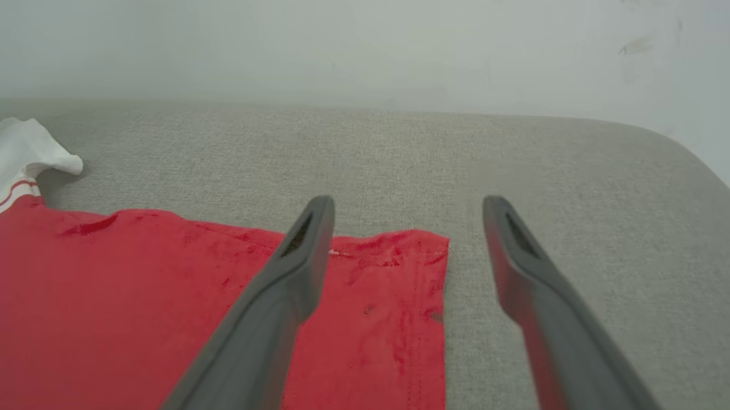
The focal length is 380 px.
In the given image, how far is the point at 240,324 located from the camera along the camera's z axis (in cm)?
7.3

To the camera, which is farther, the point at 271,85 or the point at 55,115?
the point at 271,85

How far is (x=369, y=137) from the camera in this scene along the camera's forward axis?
351mm

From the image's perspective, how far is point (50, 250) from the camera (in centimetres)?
25.4

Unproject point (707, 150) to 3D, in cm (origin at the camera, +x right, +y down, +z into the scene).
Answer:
(59.2, -9.3, 58.2)

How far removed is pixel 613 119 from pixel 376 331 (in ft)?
1.87

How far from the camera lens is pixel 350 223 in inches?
10.39

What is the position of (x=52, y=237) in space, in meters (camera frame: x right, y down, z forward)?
(-0.204, 0.021, 0.262)

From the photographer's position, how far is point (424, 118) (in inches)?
15.34

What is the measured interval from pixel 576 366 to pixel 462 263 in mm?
177

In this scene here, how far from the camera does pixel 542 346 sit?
69mm

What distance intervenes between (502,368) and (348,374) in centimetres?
7.8

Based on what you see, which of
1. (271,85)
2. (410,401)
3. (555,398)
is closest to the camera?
(555,398)

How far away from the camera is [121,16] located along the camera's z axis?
1.810 feet

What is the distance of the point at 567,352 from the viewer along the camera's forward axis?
6.4 cm

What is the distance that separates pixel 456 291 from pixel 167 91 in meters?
0.59

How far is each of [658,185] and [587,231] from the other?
4.28 inches

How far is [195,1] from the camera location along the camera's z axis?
524mm

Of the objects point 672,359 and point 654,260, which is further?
point 654,260

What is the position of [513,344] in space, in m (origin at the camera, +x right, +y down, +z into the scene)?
(0.079, 0.075, 0.198)

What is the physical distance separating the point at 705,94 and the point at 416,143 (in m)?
0.53

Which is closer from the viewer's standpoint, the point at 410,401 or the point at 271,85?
the point at 410,401

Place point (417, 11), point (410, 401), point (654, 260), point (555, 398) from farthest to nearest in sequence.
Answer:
point (417, 11)
point (654, 260)
point (410, 401)
point (555, 398)
